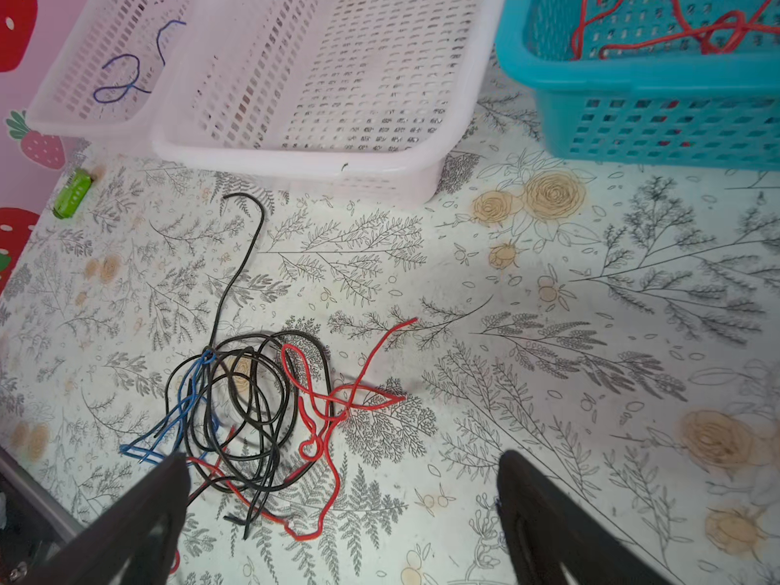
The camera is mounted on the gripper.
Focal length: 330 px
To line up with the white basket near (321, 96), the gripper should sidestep left.
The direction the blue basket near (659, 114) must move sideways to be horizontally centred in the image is left.
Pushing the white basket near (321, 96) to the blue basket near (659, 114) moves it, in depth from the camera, closer
